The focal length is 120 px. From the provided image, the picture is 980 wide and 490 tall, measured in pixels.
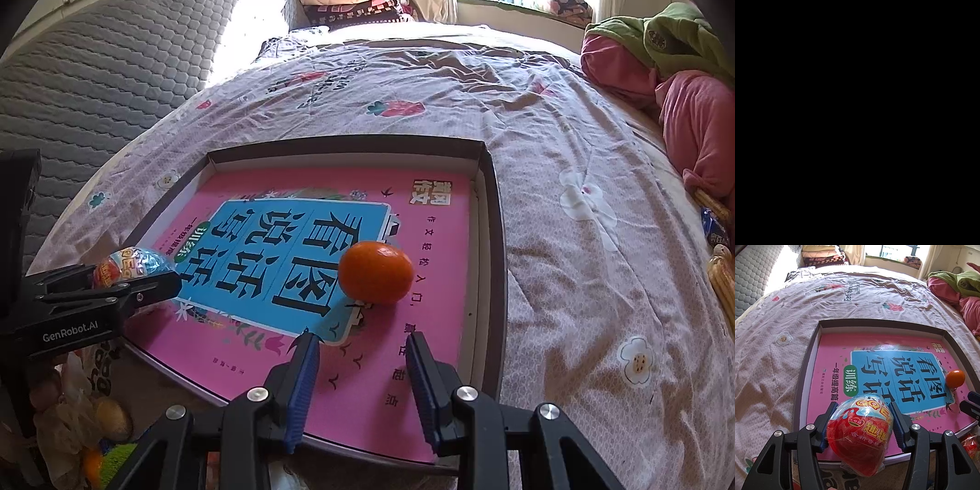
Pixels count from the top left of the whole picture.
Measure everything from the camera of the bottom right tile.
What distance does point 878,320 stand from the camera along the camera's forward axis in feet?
0.71

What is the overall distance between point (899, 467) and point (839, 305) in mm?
374

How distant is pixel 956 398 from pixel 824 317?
333mm

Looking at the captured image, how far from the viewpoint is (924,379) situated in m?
0.17

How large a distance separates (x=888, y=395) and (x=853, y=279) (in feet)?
1.92

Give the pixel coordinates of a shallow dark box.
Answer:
(806, 366)

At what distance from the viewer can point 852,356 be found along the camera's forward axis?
0.19 metres

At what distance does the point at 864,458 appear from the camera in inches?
2.59

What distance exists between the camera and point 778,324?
0.23 meters

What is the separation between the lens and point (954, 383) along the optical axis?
0.468 feet

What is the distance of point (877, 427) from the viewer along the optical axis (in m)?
0.07

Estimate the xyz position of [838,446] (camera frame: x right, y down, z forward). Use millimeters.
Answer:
(-14, 54, 67)

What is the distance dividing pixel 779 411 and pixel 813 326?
184 mm

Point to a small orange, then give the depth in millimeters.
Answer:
(955, 378), 140 millimeters

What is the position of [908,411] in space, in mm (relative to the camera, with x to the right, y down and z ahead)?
(66, 58, 134)

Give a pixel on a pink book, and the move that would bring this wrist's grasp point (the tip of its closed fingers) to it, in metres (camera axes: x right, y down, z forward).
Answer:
(832, 350), offset (-0.050, -0.071, 0.068)

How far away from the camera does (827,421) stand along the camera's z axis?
0.270 ft

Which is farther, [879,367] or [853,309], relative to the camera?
[853,309]

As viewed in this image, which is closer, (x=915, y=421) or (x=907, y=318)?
(x=915, y=421)

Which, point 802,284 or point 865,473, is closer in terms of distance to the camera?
point 865,473
